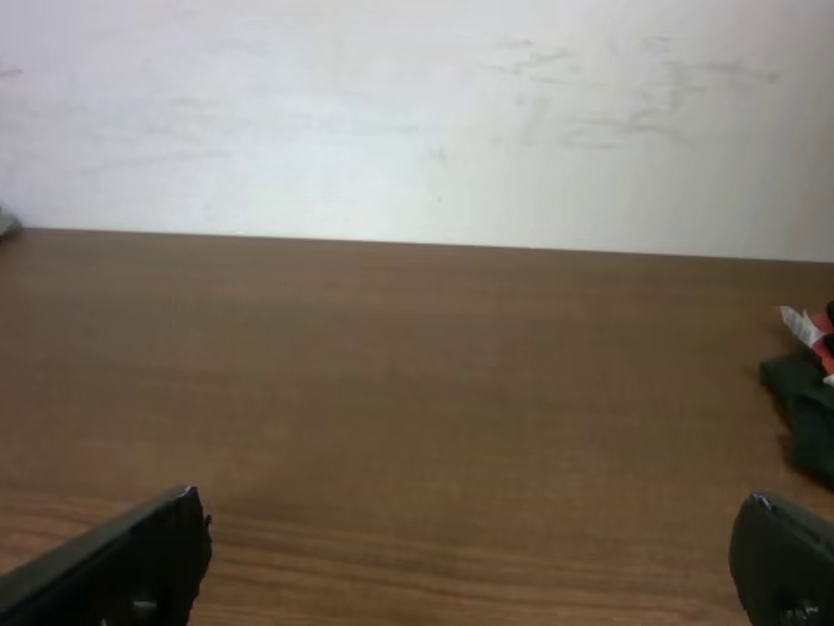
Looking at this frame, how far are the fingertips from the dark garment located at (x=831, y=454) (cm)? Number only.
33.2
